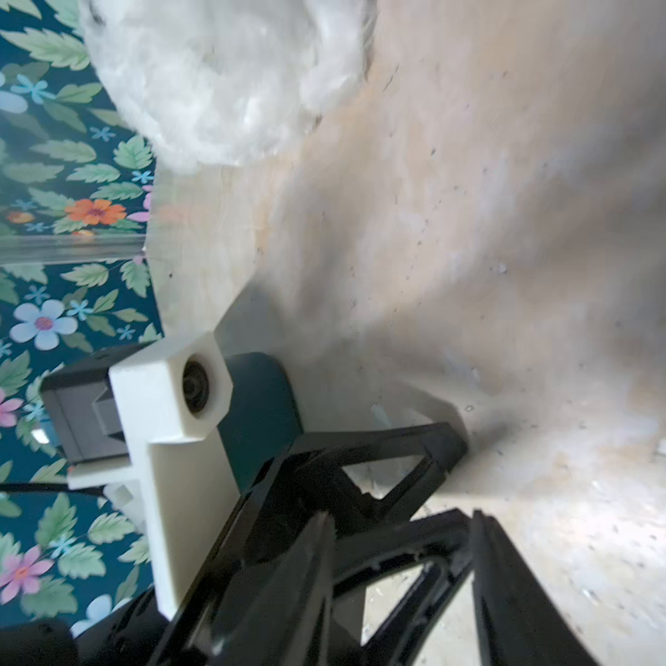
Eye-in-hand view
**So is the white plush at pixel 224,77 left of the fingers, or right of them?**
Pretty sure it's left.

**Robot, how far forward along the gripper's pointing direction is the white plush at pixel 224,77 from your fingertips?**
About 12 cm, forward only.

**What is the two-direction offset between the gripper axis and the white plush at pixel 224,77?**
It's 7 cm to the left and 11 cm up.

